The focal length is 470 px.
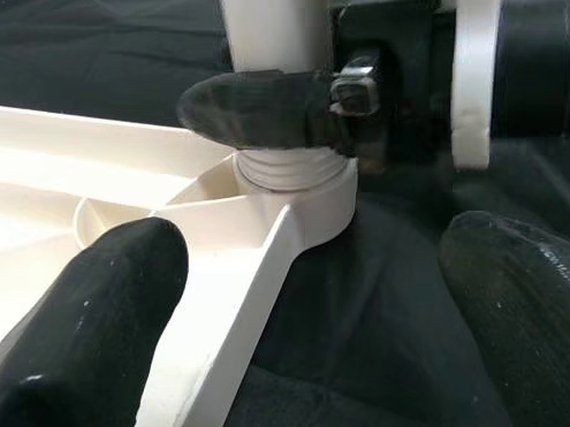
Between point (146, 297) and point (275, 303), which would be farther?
point (275, 303)

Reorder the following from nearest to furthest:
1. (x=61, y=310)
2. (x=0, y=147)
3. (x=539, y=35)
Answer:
(x=61, y=310), (x=539, y=35), (x=0, y=147)

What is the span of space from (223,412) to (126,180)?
0.136 metres

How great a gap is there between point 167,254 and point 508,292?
0.060 metres

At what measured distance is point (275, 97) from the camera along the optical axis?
15.3 centimetres

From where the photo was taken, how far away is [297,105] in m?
0.150

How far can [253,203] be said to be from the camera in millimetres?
203

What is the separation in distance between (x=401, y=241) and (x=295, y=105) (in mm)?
95

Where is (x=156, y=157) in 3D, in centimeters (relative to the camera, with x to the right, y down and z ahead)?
(-6.8, -3.0, 24.3)

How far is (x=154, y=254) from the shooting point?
0.084 metres

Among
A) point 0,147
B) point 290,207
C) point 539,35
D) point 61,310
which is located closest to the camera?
point 61,310

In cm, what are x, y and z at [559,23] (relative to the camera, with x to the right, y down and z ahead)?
(7.3, -5.1, 12.4)

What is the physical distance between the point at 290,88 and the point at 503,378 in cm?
10.6

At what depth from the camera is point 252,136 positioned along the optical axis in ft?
0.540

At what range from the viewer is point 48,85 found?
0.371 m

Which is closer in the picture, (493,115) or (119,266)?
(119,266)

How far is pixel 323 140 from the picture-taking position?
0.159m

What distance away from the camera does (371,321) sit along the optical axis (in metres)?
0.187

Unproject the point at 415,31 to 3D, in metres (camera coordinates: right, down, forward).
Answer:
(0.038, -0.053, 0.135)

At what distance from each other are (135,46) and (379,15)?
0.318 meters

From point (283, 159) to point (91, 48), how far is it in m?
0.312

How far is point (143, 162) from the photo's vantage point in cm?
24.7

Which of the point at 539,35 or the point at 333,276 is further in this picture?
the point at 333,276
